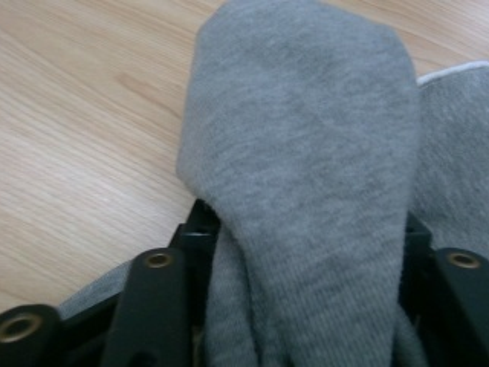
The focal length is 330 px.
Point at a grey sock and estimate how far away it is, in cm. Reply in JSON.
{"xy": [300, 129], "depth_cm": 8.2}
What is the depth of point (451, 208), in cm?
13.4
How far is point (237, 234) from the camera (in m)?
0.076
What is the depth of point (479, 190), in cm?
13.4
